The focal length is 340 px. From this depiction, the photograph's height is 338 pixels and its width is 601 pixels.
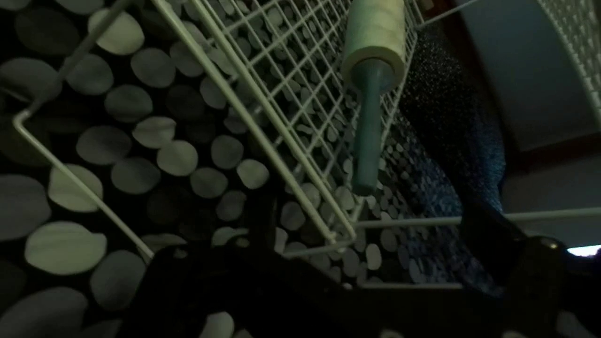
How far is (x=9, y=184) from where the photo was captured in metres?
0.253

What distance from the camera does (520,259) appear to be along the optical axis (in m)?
0.102

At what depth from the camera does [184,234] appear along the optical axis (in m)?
0.349

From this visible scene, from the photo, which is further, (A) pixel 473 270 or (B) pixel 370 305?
(A) pixel 473 270

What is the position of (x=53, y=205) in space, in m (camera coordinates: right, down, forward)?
(-0.196, 0.028, 0.270)

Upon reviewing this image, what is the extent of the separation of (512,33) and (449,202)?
876 millimetres

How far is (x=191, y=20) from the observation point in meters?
0.423

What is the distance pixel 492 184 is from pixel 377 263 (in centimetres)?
80.0

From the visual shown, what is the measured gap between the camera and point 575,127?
1.580m

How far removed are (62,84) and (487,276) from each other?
47.07 inches

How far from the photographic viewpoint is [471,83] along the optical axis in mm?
1083

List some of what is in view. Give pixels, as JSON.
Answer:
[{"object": "roller", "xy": [375, 33]}]

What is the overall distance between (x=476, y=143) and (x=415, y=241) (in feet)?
1.817

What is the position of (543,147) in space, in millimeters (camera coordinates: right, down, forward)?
(1171, -109, 1683)

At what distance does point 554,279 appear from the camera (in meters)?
0.090

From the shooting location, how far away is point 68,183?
0.283 metres

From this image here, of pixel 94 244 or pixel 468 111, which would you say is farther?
pixel 468 111
